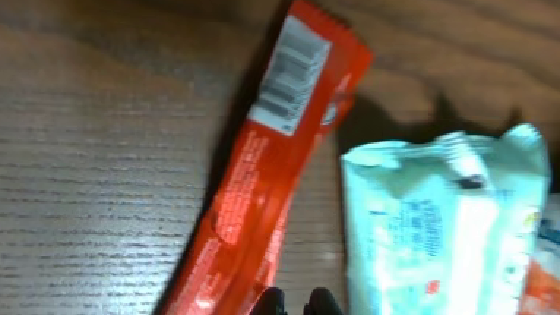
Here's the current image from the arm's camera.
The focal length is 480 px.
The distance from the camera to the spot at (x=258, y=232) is 6.0 inches.
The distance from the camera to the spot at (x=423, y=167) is 6.1 inches.
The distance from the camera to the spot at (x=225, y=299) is 6.2 inches.
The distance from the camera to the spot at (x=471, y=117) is 6.9 inches.
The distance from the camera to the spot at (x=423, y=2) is 6.2 inches.
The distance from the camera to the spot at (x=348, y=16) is 6.0 inches.
